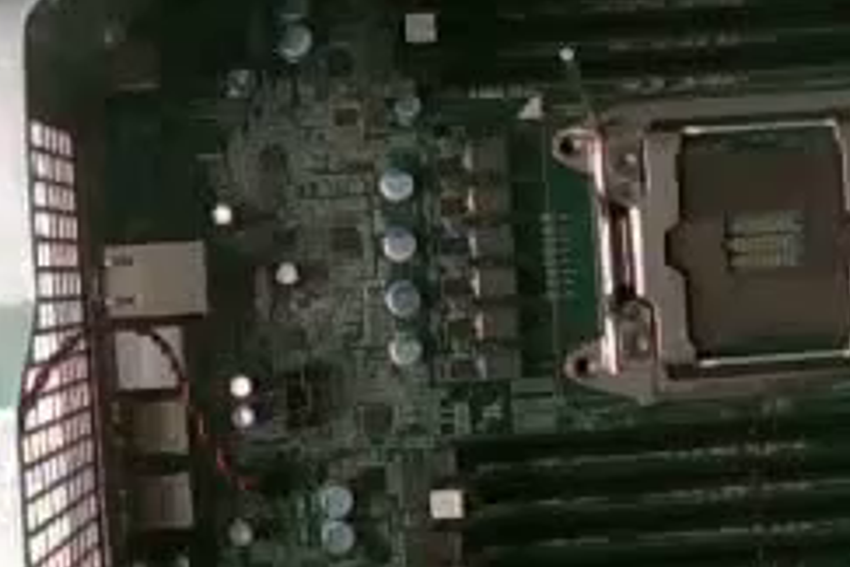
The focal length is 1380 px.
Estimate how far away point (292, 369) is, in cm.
34.7
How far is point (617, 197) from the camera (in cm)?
35.0
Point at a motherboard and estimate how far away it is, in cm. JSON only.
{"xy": [746, 323], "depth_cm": 35.0}
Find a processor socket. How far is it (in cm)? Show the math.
Pixel: (764, 218)
Edges: (751, 95), (770, 391)
Span in pixels = √((770 - 751)² + (391 - 95)²) = 297 px
Real span ≈ 7.6 cm
Depth = focal length × real span / span in pixels = 1380 × 7.6 / 297 = 35.3 cm
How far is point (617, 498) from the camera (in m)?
0.349
